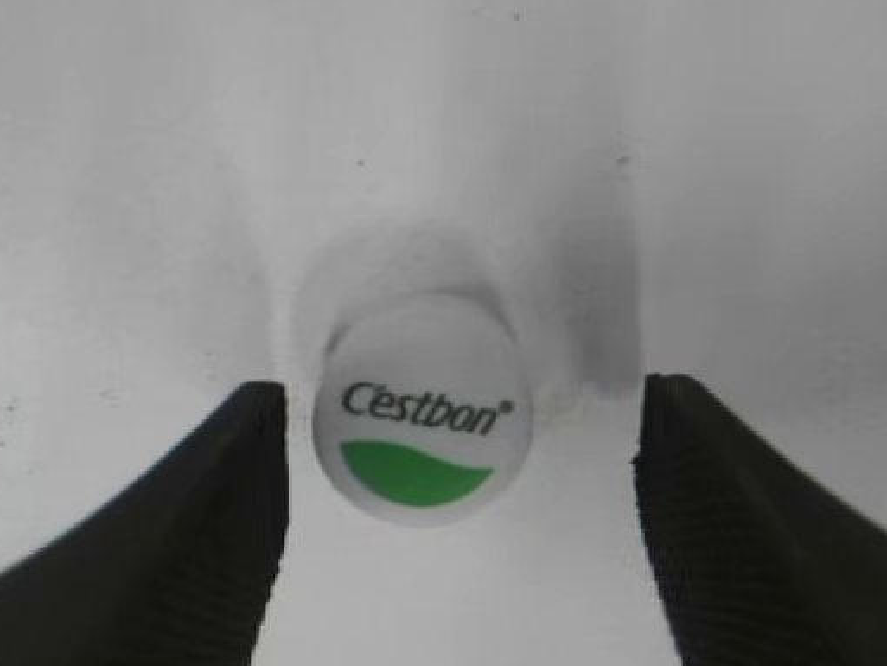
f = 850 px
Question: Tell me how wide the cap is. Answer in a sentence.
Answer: The real-world width of the cap is close to 1.1 inches.

